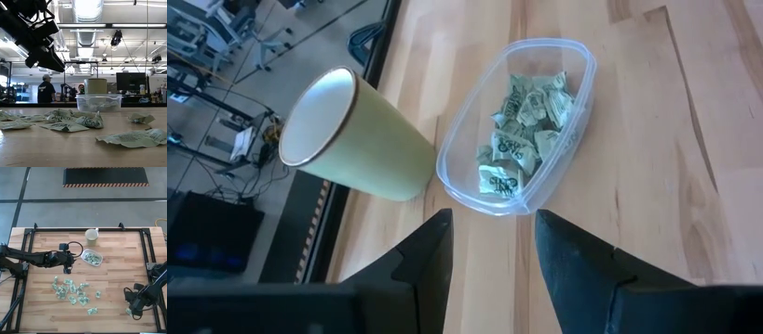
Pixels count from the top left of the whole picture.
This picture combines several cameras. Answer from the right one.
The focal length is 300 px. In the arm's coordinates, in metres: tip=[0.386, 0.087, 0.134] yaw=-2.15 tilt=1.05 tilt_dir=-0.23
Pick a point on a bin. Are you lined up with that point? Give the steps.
Bin: pixel (521, 120)
Going straight down, the gripper lands at: (581, 290)
Offset right in the picture ≈ -0.012 m
Offset up in the picture ≈ 0.126 m
Picture right, in the arm's axes = (cos(yaw), sin(yaw)) = (cos(-2.15), sin(-2.15)) = (-0.547, -0.837)
Picture up, in the arm's axes = (-sin(yaw), cos(yaw)) = (0.837, -0.547)
Move = offset right × picture right + offset up × picture up = -0.012 × (-0.547, -0.837) + 0.126 × (0.837, -0.547) = (0.112, -0.059) m
Goal = tip + move = (0.386, 0.087) + (0.112, -0.059) = (0.498, 0.028) m
Distance to move = √(0.112² + (-0.059)²) = 0.127 m
Lined up (within 0.02 m)? 0.127 ≥ 0.02, so no
